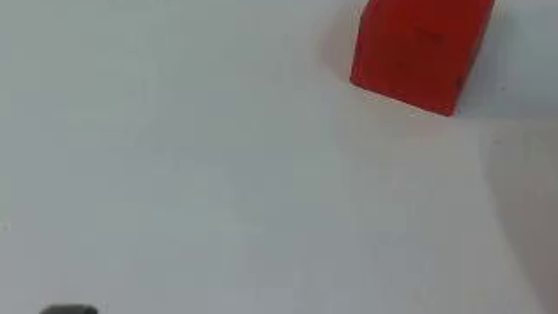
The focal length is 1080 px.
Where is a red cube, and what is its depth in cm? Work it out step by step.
Position in the image: (422, 29)
Endpoints: (362, 9), (480, 48)
Apparent size = sqrt((480 - 362)**2 + (48 - 9)**2) = 124 px
Actual size ~ 5.2 cm
Depth = focal length * actual size / apparent size = 1080 * 5.2 / 124 = 45.3 cm
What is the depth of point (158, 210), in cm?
47.1
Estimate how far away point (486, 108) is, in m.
0.50
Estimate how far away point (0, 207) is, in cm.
47.5
